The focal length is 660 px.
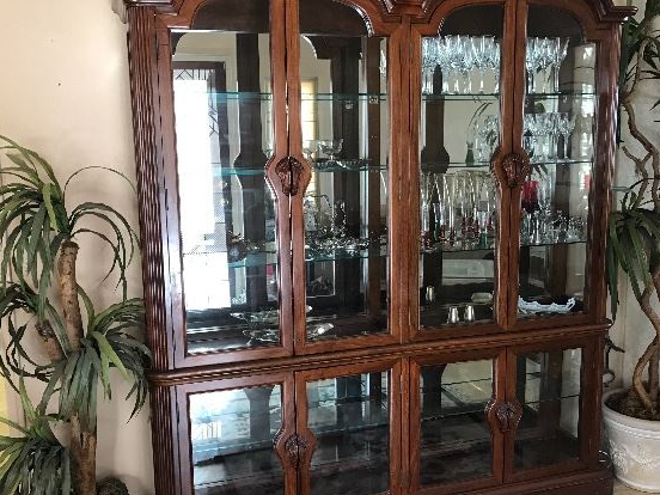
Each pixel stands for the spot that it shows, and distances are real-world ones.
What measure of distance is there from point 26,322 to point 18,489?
567mm

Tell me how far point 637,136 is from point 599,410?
44.4 inches

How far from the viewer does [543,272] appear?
2.57 metres

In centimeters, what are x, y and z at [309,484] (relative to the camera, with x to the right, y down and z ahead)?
(-7, 83, 232)

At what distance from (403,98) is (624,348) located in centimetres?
176

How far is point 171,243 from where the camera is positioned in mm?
2076

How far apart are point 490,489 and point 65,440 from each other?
1.61 m

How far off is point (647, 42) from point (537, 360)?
4.56ft

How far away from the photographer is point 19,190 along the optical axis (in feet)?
6.72

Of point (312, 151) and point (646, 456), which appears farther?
point (646, 456)

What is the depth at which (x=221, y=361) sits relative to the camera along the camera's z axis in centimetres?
215

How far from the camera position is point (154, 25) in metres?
1.97

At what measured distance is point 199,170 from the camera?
7.08 feet

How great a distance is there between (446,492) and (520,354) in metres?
0.59

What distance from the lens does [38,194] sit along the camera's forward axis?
205 cm

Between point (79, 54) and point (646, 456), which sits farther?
point (646, 456)

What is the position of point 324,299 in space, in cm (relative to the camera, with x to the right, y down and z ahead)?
(-2, 18, 234)

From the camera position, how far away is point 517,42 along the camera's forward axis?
2308 millimetres

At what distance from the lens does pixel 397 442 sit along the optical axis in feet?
7.85

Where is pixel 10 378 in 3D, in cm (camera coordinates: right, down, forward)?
(-104, 42, 215)
